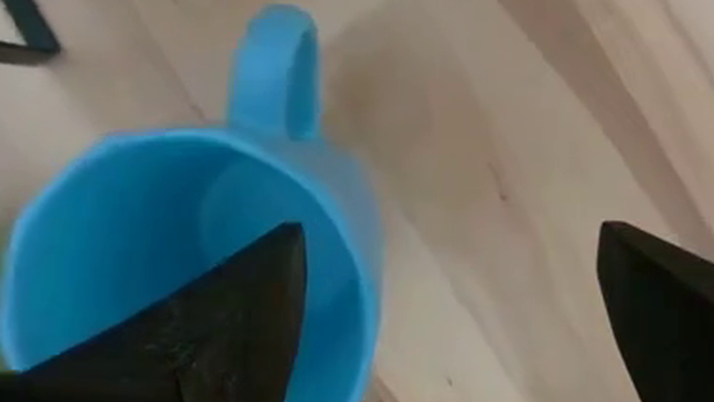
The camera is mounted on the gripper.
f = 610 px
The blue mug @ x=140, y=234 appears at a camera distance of 7.6 inches.
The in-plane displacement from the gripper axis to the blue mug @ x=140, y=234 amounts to 3.7 inches left and 1.6 inches down.
